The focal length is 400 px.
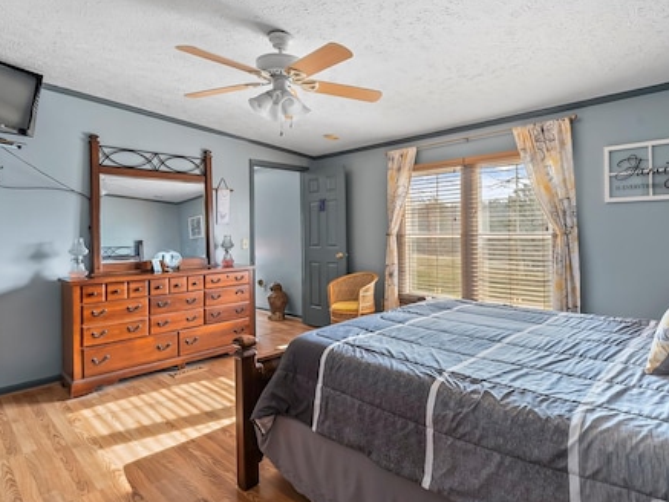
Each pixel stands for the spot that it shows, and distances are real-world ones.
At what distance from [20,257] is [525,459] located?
4072 mm

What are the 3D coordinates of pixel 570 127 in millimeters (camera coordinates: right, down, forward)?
(2058, -1072, 3182)

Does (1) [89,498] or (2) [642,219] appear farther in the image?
(2) [642,219]

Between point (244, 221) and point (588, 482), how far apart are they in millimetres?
4368

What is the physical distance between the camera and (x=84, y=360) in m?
3.54

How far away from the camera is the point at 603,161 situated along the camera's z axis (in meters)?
3.04

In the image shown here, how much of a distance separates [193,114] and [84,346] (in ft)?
7.60

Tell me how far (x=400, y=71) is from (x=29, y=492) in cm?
325

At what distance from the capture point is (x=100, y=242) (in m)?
3.97

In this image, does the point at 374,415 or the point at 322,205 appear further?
the point at 322,205

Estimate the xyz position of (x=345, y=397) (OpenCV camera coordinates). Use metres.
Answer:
(0.06, 0.63, 1.76)

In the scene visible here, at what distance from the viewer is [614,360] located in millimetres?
1552

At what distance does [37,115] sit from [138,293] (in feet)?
5.64

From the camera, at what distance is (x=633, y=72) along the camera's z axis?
8.38ft

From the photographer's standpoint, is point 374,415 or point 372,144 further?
point 372,144

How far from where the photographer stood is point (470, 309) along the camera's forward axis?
262 cm

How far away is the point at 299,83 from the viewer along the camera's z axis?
244cm

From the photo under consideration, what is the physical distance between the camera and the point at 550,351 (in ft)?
5.60

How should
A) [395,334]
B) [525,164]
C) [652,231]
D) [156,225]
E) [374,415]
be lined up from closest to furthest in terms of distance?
[374,415], [395,334], [652,231], [525,164], [156,225]

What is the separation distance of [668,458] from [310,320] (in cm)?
476

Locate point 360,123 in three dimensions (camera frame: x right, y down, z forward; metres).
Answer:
(0.30, -1.33, 4.05)

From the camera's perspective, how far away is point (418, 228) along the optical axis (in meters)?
4.53

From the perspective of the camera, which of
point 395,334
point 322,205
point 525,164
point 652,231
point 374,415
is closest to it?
point 374,415
